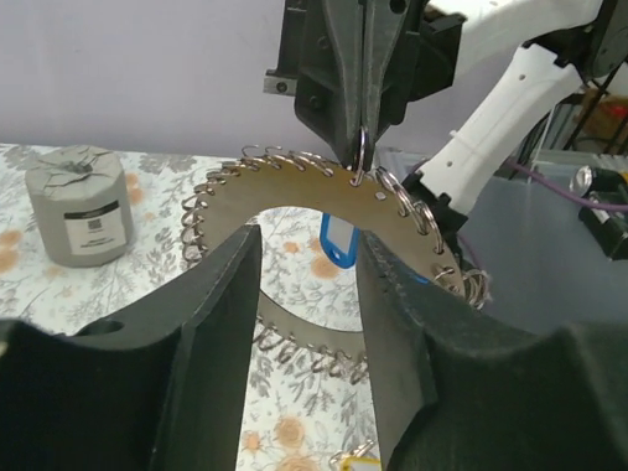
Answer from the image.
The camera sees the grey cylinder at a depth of 21.7 in.
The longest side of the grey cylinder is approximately 5.8 in.
